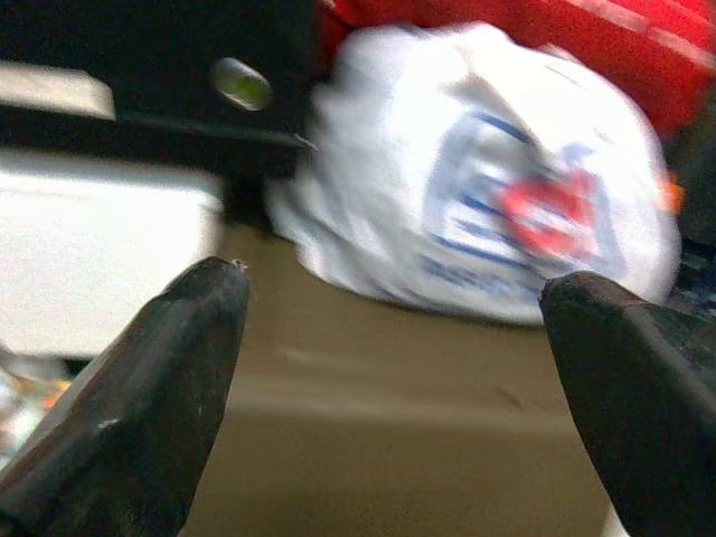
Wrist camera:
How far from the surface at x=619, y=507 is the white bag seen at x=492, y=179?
~25.1cm
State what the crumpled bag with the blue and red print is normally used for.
carrying or holding items
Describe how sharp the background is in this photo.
The background is blurry and out of focus.
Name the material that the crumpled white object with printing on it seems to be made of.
thin plastic
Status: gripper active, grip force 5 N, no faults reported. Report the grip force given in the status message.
5 N
